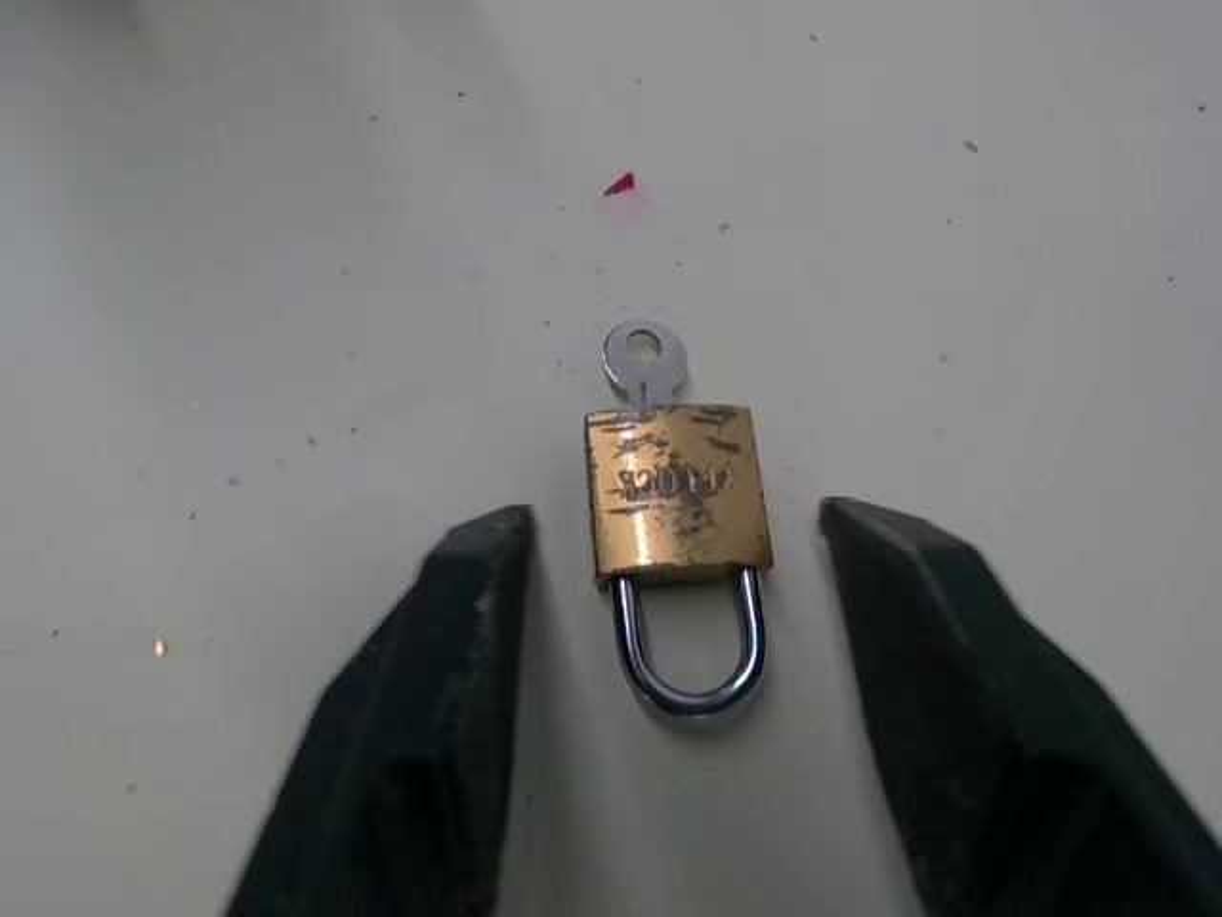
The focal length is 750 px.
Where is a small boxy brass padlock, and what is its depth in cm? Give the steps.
Pixel: (676, 488)
Edge pixels: (592, 525), (765, 510)
Span in the image = √((765 - 592)² + (525 - 510)²) = 174 px
True span ≈ 2.4 cm
Distance from the camera = focal length · true span / span in the image = 750 · 2.4 / 174 = 10.3 cm
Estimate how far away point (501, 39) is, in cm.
14.6
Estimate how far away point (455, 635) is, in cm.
7.1
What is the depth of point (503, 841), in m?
0.086
